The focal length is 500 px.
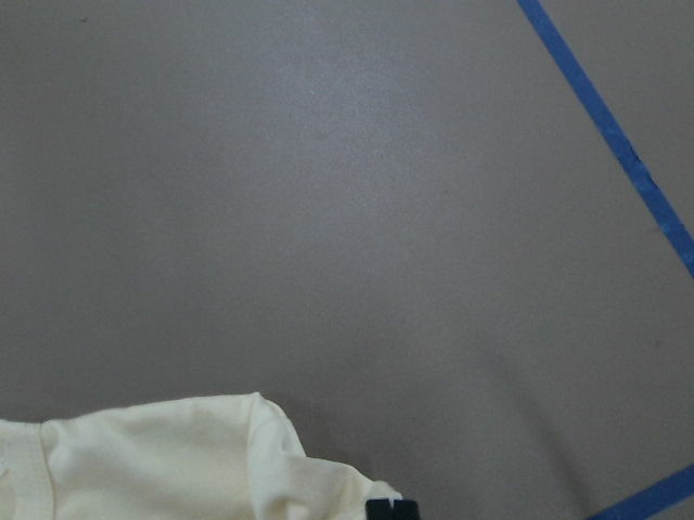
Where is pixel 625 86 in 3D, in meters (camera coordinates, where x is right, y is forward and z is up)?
(0.136, 0.245, 0.085)

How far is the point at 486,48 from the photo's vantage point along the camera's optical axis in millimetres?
253

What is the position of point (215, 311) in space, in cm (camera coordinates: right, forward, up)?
(-6.0, 22.7, -2.4)

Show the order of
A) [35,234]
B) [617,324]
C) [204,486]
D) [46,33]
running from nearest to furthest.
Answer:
1. [204,486]
2. [617,324]
3. [35,234]
4. [46,33]

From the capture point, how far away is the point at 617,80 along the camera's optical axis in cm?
24.6

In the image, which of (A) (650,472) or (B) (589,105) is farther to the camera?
(B) (589,105)

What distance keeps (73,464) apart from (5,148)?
15.8cm

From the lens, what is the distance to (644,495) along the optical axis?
203 millimetres

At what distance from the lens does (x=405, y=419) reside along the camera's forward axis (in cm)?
21.3

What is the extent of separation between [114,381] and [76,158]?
11.2 cm

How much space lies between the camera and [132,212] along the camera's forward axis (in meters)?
0.241

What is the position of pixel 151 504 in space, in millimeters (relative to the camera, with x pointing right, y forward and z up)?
(-79, 201, -99)

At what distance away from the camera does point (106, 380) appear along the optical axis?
0.222 m

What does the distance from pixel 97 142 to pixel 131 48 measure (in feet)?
0.181

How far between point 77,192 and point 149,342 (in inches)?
3.33

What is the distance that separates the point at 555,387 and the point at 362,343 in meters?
0.084

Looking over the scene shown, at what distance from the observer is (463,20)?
0.258 metres

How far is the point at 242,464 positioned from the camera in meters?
0.200

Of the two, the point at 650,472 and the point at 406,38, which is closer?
the point at 650,472

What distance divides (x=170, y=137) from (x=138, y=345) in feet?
0.336

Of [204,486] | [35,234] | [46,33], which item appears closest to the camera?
[204,486]

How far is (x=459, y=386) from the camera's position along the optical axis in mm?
216

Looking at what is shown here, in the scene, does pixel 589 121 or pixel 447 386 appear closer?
pixel 447 386
